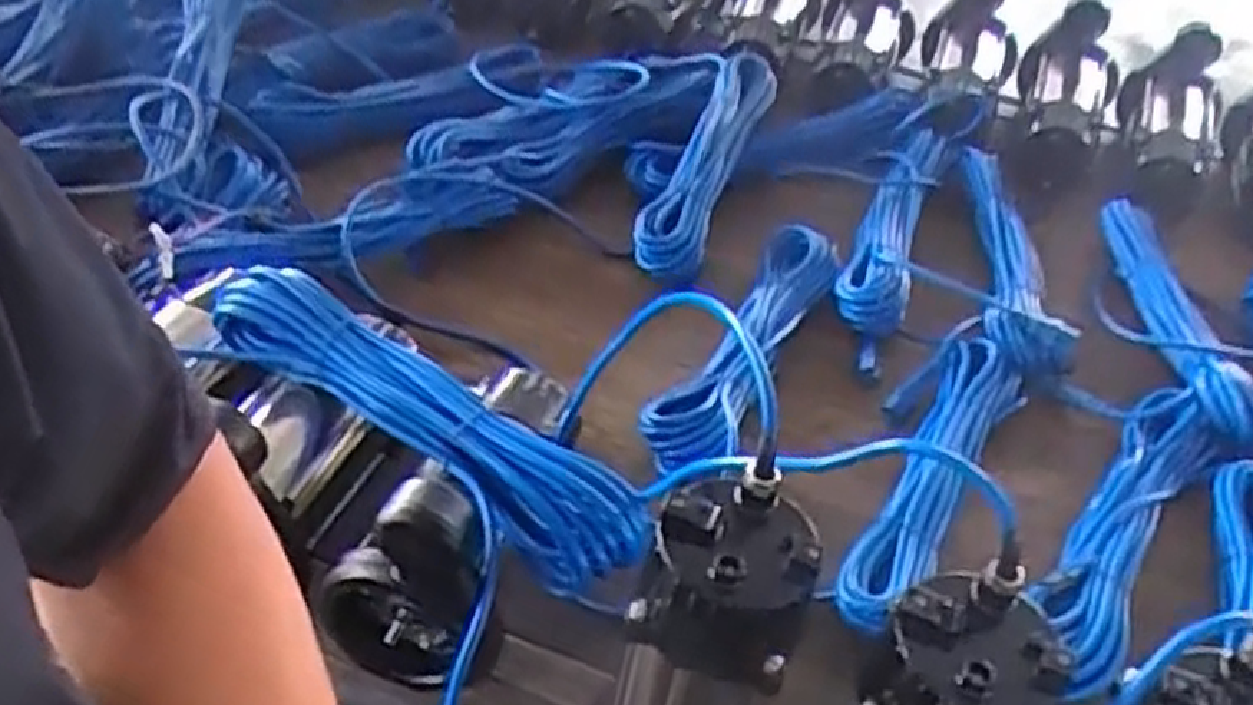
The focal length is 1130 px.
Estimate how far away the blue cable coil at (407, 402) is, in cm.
77.5
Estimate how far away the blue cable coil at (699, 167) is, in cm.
119.2
